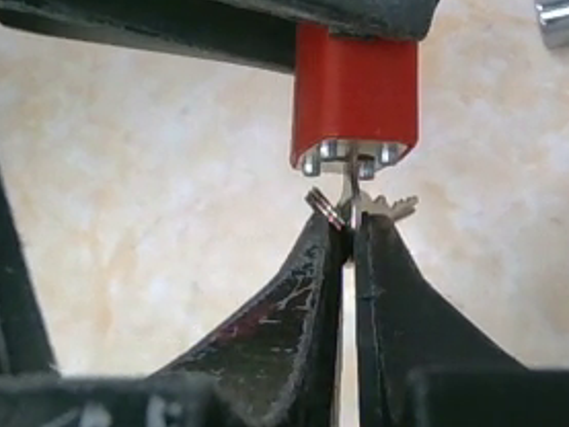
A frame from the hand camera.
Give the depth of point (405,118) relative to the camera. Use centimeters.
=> It's roughly 13.1 centimeters from the lens.
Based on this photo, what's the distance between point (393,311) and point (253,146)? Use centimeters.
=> Looks like 29.1 centimeters.
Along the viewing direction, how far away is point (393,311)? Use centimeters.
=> About 9.7 centimeters.
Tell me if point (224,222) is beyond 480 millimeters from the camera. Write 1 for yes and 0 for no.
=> 0
